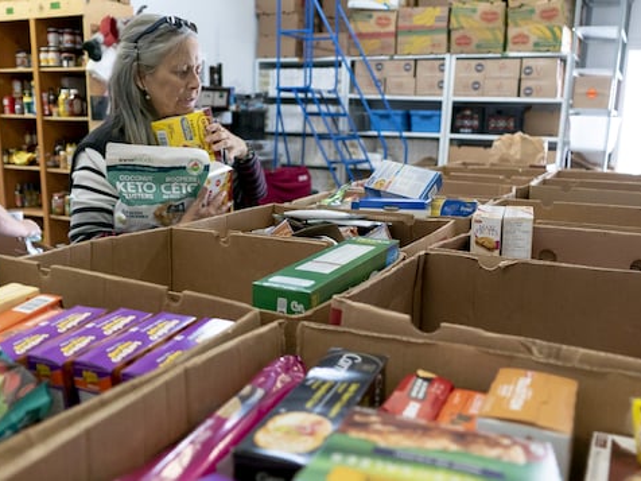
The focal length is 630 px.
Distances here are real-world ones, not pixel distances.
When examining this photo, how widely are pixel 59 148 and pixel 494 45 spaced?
4059 mm

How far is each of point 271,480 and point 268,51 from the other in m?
6.85

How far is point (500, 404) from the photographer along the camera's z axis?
0.63 m

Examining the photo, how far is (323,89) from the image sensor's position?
21.8ft

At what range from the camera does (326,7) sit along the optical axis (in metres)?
6.90

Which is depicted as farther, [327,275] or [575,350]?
[327,275]

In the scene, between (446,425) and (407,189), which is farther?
(407,189)

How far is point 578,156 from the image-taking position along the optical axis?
704cm

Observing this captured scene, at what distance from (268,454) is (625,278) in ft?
2.68

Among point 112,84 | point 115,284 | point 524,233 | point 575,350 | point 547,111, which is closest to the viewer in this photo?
point 575,350

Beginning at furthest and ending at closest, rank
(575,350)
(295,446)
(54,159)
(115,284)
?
(54,159) → (115,284) → (575,350) → (295,446)

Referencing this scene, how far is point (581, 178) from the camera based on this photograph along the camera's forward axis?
9.80ft

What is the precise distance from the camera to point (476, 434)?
56 centimetres

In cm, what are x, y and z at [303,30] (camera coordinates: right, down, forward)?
(-17, -213, 640)

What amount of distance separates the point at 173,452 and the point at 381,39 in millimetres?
6373

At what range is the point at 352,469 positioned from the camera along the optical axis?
504 mm

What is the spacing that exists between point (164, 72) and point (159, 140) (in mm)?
279

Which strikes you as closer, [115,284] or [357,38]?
[115,284]

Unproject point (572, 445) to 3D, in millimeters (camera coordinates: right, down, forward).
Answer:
(273, 222, 691)

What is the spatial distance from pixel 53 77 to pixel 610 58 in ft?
20.8

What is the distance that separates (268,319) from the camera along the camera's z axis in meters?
0.88

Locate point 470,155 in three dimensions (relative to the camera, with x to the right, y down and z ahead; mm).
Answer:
(1449, -820, 6135)

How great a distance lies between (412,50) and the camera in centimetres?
642
